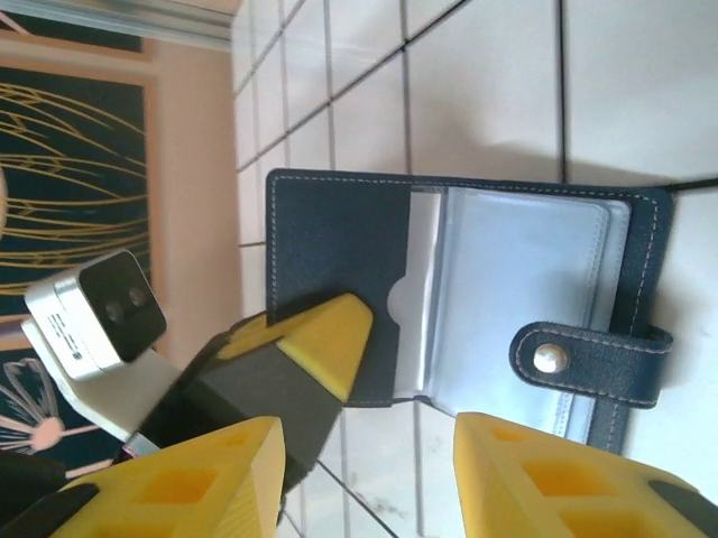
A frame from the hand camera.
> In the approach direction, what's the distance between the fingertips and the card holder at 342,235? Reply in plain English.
Looks like 3.8in.
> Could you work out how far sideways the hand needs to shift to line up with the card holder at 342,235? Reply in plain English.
Estimate: 0.3in left.
